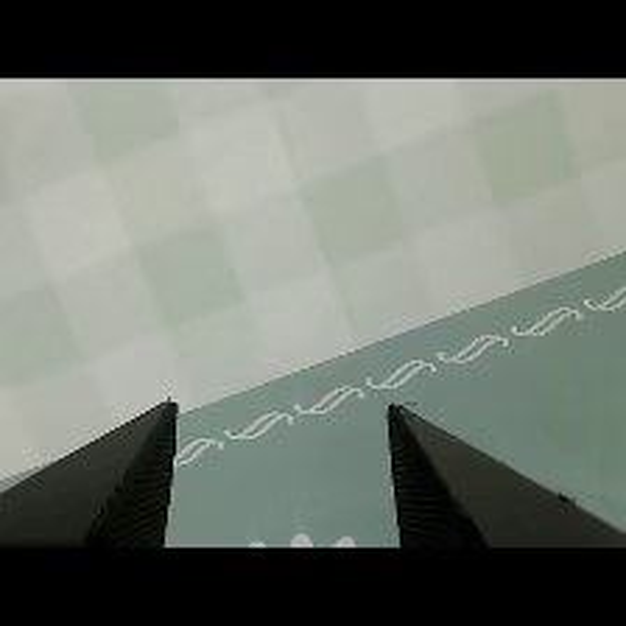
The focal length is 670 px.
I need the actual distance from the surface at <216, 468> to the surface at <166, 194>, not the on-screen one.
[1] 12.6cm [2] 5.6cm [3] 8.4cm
1

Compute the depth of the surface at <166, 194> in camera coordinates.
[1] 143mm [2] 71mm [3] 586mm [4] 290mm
4

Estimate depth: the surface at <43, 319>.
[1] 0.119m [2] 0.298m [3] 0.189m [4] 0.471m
2

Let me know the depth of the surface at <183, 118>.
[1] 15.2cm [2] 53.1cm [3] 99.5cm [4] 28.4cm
4

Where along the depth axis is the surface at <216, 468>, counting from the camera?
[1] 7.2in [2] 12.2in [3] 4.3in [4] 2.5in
2

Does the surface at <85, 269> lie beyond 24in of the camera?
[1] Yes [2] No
2

